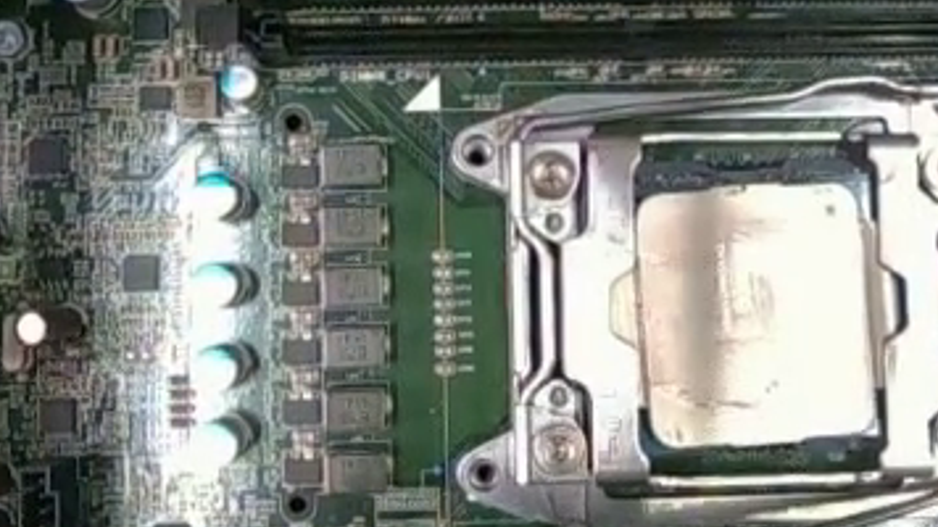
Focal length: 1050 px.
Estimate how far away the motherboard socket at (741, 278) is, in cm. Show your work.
True span ≈ 7.6 cm
Edge pixels: (733, 95), (752, 524)
Apparent span = √((752 - 733)² + (524 - 95)²) = 429 px
Depth = focal length · true span / apparent span = 1050 · 7.6 / 429 = 18.6 cm
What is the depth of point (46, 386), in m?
0.18
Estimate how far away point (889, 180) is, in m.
0.18
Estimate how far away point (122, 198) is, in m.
0.18
